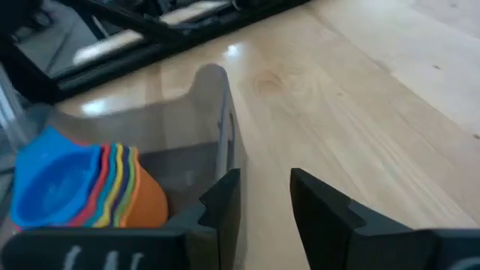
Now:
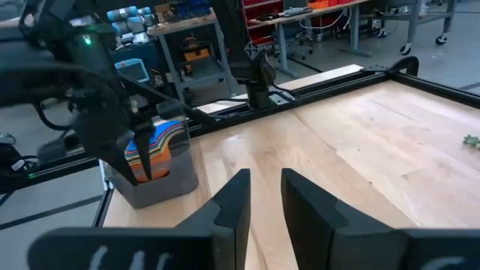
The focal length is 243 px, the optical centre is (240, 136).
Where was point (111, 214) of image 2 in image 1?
hidden
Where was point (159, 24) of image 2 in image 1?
out of view
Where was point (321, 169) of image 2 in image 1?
[365, 110]
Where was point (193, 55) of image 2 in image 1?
out of view
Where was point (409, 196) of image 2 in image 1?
out of view
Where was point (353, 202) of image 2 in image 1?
[444, 183]
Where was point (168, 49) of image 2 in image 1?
out of view
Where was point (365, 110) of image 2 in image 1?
out of view
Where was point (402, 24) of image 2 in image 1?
out of view
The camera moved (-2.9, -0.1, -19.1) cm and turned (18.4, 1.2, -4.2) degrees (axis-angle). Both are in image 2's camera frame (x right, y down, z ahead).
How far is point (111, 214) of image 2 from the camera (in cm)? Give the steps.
In image 1: hidden, so can't triangulate
Depth ≈ 40.5 cm
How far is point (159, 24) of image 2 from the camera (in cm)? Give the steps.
In image 1: out of view, so can't triangulate
Depth ≈ 239.7 cm
